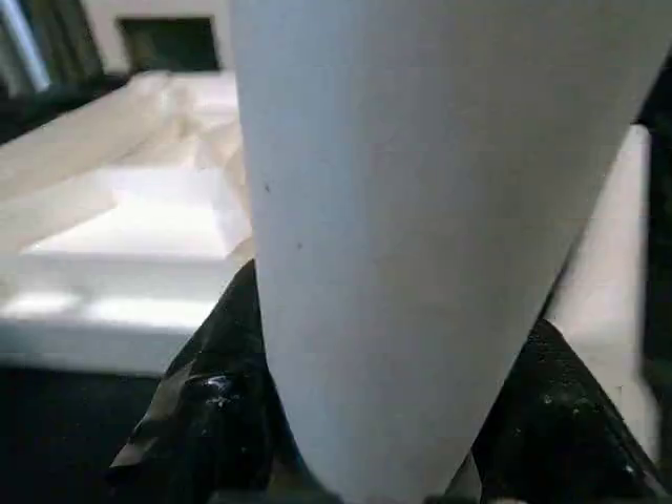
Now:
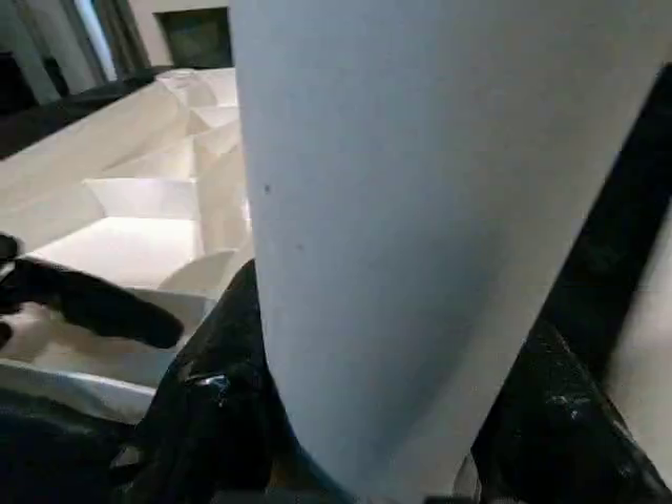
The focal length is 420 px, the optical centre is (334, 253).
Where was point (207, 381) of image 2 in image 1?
on the gripper
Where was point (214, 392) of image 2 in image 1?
on the gripper
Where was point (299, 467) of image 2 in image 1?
on the gripper
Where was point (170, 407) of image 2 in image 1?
on the gripper
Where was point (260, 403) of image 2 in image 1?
on the gripper
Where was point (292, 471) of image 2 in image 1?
on the gripper
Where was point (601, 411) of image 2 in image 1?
on the gripper
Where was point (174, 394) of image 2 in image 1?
on the gripper
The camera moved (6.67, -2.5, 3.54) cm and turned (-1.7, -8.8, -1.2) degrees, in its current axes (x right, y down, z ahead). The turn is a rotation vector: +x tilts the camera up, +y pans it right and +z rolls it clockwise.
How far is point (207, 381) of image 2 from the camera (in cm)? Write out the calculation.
Same point in image 1: it moves with the camera, so can't triangulate
Estimated depth ≈ 6.4 cm
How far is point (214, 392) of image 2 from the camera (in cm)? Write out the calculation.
Same point in image 1: it moves with the camera, so can't triangulate
Estimated depth ≈ 6.2 cm
